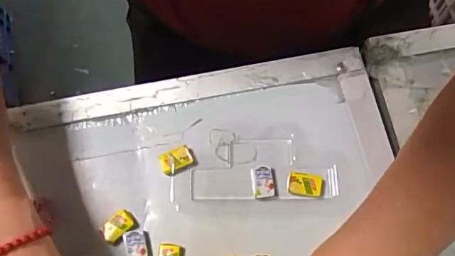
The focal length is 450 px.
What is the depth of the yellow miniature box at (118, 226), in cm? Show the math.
Opposite edges: (104, 238), (132, 214)
True size ≈ 3.0 cm
Size in pixels = √((132 − 104)² + (238 − 214)²) = 37 px
Depth = focal length × true size / size in pixels = 450 × 3.0 / 37 = 36.5 cm
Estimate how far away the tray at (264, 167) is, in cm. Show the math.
Opposite edges: (189, 169), (337, 169)
True size ≈ 12.3 cm
Size in pixels = 337 − 189 = 148 px
Depth = focal length × true size / size in pixels = 450 × 12.3 / 148 = 37.4 cm
